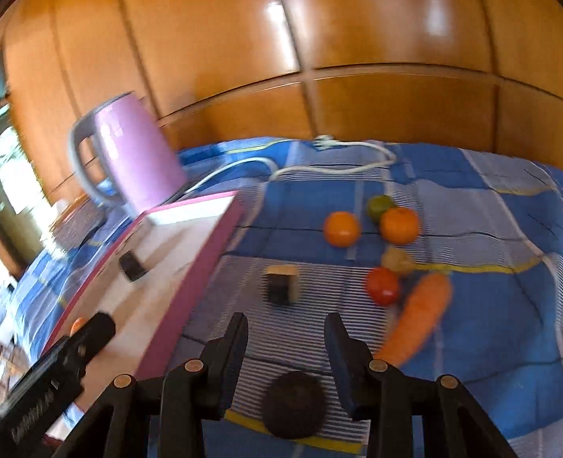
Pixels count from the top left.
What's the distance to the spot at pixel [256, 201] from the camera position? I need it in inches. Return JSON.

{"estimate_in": 13.4}

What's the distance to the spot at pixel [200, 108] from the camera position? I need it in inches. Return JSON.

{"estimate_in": 20.0}

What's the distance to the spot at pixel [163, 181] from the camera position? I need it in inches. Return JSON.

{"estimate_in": 16.2}

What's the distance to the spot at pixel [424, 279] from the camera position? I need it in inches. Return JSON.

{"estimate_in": 6.2}

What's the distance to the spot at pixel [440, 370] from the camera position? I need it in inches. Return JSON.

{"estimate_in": 4.5}

